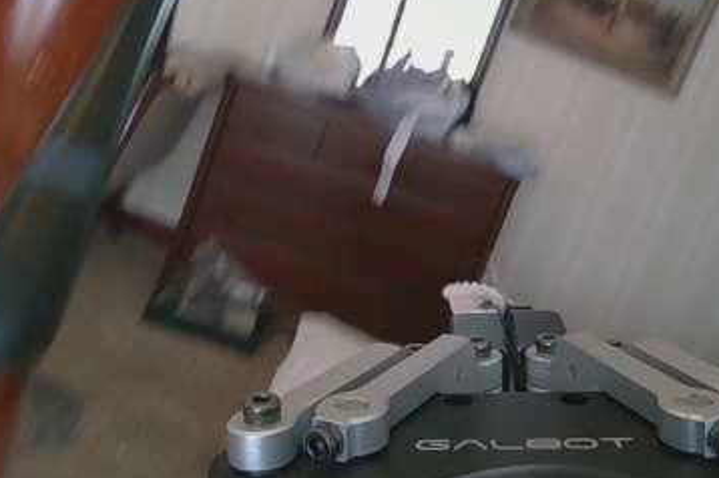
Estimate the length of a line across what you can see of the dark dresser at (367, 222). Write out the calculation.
Real size: about 113.9 cm
Opposite edges: (198, 173), (487, 258)
Size in pixels = sqrt((487 - 198)^2 + (258 - 173)^2) = 301 px
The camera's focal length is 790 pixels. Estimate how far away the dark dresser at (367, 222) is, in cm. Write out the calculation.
Depth = focal length * real size / size in pixels = 790 * 113.9 / 301 = 298.9 cm
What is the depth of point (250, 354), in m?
2.753
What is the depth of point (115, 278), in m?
2.933
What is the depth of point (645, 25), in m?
3.464
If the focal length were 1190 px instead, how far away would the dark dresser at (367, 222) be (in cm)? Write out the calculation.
Depth = focal length * real size / size in pixels = 1190 * 113.9 / 301 = 450.3 cm
